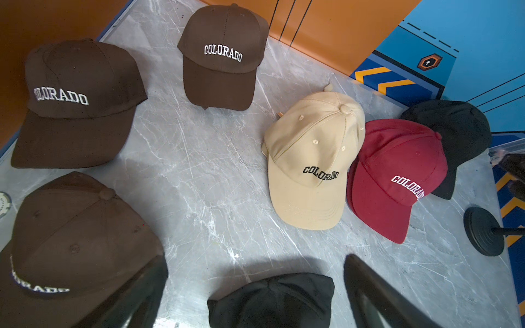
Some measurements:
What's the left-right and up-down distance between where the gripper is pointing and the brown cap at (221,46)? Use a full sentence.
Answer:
To face the brown cap at (221,46) head-on, the hand should translate 69 mm left and 113 mm up.
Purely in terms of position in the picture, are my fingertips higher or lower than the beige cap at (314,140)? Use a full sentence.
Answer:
In the picture, the fingertips appear lower than the beige cap at (314,140).
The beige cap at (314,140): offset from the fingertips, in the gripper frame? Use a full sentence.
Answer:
The fingertips will meet the beige cap at (314,140) after a gripper-frame move of 96 mm right, 23 mm down and 226 mm forward.
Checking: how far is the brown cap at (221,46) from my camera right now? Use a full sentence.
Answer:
The depth of the brown cap at (221,46) is 359 mm.
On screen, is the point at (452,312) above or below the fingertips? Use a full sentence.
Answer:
In the picture, the point at (452,312) is below the fingertips.
